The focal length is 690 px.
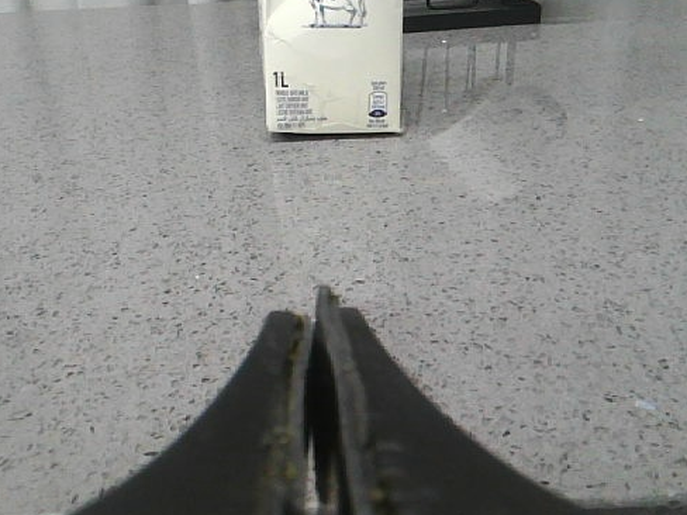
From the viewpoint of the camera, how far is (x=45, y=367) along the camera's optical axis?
0.746 feet

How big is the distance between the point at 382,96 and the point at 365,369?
29.2 cm

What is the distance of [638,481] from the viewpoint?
0.603ft

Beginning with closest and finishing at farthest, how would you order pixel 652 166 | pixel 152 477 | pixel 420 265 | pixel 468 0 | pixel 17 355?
pixel 152 477 < pixel 17 355 < pixel 420 265 < pixel 652 166 < pixel 468 0

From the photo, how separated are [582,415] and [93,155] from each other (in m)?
0.289

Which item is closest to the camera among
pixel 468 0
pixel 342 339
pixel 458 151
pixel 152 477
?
pixel 152 477

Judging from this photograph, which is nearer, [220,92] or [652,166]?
[652,166]

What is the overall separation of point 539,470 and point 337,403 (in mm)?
117

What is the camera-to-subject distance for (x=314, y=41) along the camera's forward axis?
0.349m

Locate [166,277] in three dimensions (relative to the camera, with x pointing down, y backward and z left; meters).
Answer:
(0.008, -0.270, 0.070)

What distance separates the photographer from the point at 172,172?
35.5 centimetres

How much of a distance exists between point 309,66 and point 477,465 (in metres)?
0.311

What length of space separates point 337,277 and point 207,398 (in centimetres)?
7.4

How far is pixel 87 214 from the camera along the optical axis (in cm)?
31.7

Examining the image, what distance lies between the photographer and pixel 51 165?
1.210ft

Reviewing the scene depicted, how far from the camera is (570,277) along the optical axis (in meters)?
0.260

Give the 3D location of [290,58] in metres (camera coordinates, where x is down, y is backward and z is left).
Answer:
(-0.104, -0.354, 0.028)

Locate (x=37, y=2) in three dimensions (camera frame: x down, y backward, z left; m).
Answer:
(-0.283, -0.735, 0.340)

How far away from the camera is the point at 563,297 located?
0.821 feet

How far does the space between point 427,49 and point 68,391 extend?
40.0cm

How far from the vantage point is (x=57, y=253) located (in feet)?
0.947

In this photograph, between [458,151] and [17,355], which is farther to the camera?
[458,151]

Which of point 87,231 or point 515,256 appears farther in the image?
point 87,231
